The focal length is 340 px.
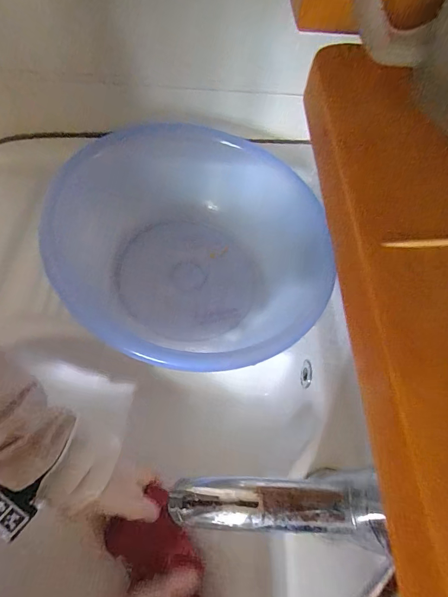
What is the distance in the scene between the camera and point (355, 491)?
0.650ft

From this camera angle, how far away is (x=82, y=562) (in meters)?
0.387

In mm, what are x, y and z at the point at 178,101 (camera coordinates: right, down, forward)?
(-66, -285, 498)

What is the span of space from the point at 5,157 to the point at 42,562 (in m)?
0.523

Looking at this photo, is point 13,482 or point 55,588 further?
point 55,588

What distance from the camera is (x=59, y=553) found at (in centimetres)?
39.0

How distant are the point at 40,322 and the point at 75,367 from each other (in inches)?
3.04

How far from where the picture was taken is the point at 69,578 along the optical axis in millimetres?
373

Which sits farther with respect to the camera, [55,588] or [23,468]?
[55,588]

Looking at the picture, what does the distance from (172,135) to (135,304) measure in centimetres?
23.1

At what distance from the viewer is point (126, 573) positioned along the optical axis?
0.389 m

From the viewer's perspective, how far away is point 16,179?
19.08 inches

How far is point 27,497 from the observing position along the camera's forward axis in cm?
32.1

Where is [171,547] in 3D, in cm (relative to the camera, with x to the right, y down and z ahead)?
(-6.5, 30.4, 42.0)

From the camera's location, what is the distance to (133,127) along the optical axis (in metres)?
0.455

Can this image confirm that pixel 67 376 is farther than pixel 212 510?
Yes

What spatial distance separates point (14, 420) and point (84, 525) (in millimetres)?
200

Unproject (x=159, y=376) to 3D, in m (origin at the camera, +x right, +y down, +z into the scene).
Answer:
(-0.092, 0.111, 0.486)

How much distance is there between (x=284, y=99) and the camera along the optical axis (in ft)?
1.565

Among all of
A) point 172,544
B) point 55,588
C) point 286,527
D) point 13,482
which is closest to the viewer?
point 286,527

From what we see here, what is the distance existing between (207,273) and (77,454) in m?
0.275

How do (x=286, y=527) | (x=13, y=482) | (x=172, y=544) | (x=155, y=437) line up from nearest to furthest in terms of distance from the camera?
(x=286, y=527)
(x=13, y=482)
(x=172, y=544)
(x=155, y=437)

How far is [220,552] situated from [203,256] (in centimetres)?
38.5
